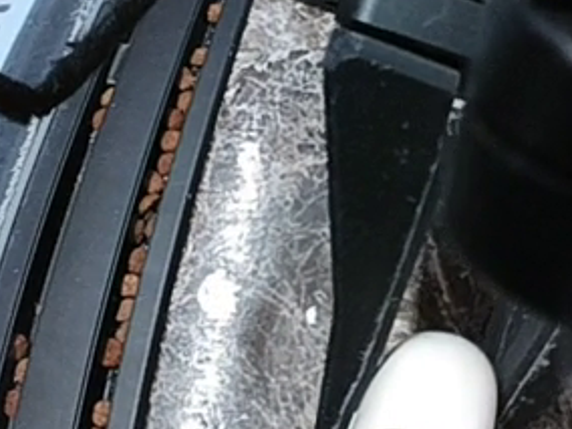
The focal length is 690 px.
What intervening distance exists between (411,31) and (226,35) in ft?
0.52

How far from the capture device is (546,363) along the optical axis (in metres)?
0.11

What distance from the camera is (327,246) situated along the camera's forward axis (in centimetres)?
20.0

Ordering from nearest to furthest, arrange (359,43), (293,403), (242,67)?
(359,43)
(293,403)
(242,67)

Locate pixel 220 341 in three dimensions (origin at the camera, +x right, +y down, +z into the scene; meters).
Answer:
(-0.019, 0.035, 0.192)

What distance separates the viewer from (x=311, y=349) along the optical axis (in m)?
0.19

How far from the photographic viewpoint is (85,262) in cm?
20.9

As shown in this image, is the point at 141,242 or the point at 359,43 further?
the point at 141,242

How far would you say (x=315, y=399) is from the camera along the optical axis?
18.1 centimetres

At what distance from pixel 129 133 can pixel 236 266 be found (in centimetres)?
6.2

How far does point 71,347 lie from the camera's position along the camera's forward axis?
19.7 cm

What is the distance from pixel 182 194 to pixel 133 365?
5.5cm

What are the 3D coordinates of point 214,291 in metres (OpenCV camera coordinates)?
(-0.021, 0.022, 0.199)

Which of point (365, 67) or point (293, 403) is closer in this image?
point (365, 67)

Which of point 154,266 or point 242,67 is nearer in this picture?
point 154,266

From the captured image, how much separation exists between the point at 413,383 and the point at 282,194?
11.1 centimetres

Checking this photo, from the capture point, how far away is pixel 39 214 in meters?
0.22

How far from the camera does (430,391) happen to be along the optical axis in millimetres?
103

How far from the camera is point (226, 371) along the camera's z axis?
0.617 ft

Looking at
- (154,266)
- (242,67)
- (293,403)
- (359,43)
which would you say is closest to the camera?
(359,43)

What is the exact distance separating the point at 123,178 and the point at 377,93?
14.0 cm

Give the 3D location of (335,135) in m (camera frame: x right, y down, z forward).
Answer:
(0.007, -0.011, 0.100)

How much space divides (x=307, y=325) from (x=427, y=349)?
8.4 centimetres
